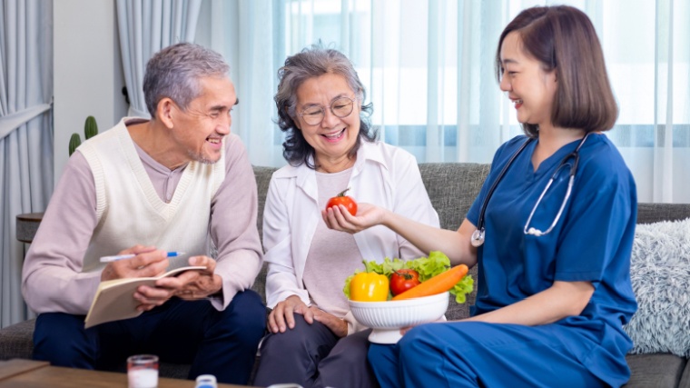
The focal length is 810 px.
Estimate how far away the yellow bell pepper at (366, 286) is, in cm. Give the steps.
Edges: (349, 286), (389, 286)
Actual span ≈ 9.8 cm
Apparent span = 389 − 349 = 40 px
Depth = focal length × actual span / apparent span = 810 × 9.8 / 40 = 198.5 cm
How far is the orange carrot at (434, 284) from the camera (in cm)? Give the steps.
Edges: (393, 300), (465, 264)
Actual span ≈ 19.7 cm
Apparent span = √((465 − 393)² + (300 − 264)²) = 80 px
Depth = focal length × actual span / apparent span = 810 × 19.7 / 80 = 199.5 cm
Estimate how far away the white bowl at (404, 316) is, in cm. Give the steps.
Edges: (351, 312), (448, 304)
Actual span ≈ 23.6 cm
Apparent span = √((448 − 351)² + (312 − 304)²) = 97 px
Depth = focal length × actual span / apparent span = 810 × 23.6 / 97 = 197.1 cm
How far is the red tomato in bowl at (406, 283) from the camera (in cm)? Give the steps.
Edges: (389, 287), (418, 273)
Actual span ≈ 8.1 cm
Apparent span = √((418 − 389)² + (287 − 273)²) = 32 px
Depth = focal length × actual span / apparent span = 810 × 8.1 / 32 = 205.0 cm
